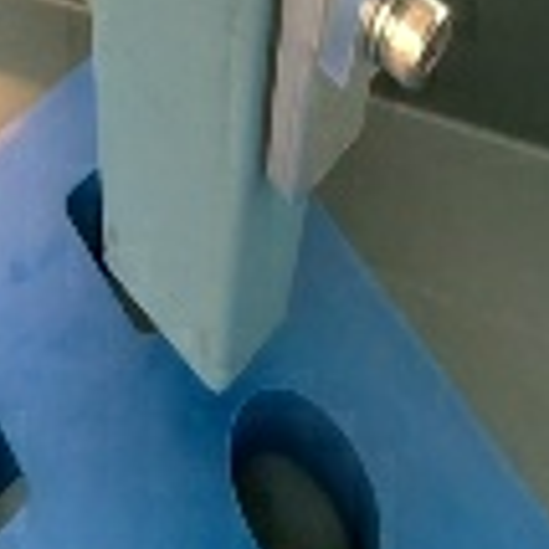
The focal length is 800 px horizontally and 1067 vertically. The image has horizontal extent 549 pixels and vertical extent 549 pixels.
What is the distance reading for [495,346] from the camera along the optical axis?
0.921 feet

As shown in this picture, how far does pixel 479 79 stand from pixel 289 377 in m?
0.126

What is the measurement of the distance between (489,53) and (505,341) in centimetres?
7.5

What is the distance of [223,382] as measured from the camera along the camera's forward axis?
18.2 centimetres

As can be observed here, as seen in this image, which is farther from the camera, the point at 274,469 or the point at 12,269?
the point at 274,469

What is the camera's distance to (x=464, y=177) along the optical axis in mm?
300

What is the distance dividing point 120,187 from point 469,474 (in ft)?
0.356

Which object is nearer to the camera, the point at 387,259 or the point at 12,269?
the point at 12,269

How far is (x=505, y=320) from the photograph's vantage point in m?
0.284

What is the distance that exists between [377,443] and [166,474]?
5.5cm

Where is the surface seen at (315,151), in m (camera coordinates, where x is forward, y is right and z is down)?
(0.133, 0.007, -0.015)

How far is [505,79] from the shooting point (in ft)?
0.961

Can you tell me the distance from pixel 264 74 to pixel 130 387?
109 millimetres

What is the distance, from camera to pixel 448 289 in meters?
0.286

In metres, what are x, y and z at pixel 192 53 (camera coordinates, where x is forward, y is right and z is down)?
(0.128, -0.013, -0.027)

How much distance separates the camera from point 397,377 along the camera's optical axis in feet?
0.728

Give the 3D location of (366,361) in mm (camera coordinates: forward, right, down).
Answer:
(223, 24, 17)

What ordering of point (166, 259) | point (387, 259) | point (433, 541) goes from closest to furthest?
1. point (166, 259)
2. point (433, 541)
3. point (387, 259)

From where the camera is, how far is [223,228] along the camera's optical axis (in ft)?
0.483

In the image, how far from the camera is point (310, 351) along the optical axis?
8.76 inches

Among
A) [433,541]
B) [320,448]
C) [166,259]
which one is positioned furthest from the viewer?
[320,448]

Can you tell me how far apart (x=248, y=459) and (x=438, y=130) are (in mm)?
119
